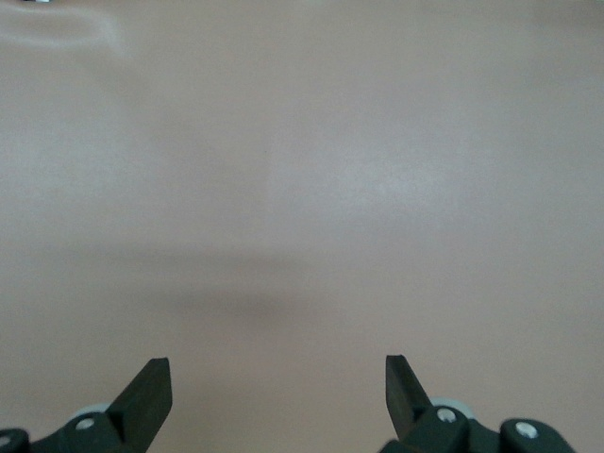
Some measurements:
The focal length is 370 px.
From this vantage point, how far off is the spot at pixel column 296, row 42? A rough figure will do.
About 0.64 m
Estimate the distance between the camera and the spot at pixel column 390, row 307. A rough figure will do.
About 0.65 m
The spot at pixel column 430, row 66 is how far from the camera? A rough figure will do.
About 0.62 m
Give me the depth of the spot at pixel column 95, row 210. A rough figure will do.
About 0.67 m
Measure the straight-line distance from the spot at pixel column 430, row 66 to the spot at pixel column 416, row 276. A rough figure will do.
About 0.37 m
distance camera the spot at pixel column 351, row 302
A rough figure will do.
About 0.65 m
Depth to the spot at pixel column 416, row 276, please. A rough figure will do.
About 0.64 m
